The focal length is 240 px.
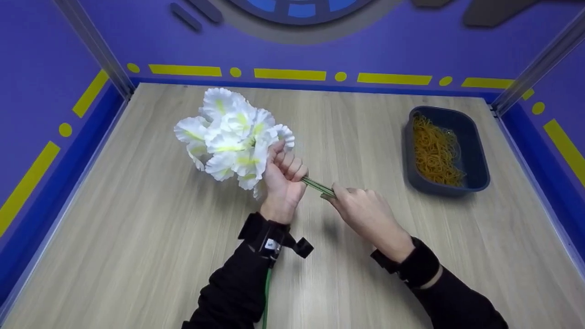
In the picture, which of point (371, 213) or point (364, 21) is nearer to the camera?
point (371, 213)

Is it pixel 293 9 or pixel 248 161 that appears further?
pixel 293 9

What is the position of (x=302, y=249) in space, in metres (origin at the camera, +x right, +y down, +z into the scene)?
(0.023, 0.148, 0.403)

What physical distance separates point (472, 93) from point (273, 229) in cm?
76.0

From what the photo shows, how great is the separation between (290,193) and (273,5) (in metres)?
0.463

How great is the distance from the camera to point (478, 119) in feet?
2.342

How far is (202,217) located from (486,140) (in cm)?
78.0

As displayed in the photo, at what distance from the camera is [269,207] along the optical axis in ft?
1.356

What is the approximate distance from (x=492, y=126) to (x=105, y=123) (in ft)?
3.788

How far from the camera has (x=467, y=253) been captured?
0.509 meters

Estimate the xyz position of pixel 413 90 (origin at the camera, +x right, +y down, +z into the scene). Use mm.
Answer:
(389, -218, 758)

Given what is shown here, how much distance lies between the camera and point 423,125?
662mm

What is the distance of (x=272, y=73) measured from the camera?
74.0 cm

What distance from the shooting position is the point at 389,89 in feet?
2.496

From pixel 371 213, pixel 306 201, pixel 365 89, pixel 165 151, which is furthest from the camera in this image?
pixel 365 89

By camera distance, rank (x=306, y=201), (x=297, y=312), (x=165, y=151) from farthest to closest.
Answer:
(x=165, y=151)
(x=306, y=201)
(x=297, y=312)

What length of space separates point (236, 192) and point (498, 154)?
69.6 cm

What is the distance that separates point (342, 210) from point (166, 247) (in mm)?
378

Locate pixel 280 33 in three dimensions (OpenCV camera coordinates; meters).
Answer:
(-0.022, -0.334, 0.637)

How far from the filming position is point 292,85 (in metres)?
0.771

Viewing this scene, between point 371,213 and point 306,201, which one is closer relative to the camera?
point 371,213

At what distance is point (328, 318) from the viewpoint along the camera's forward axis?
0.446 metres

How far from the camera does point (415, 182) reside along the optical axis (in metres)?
0.591
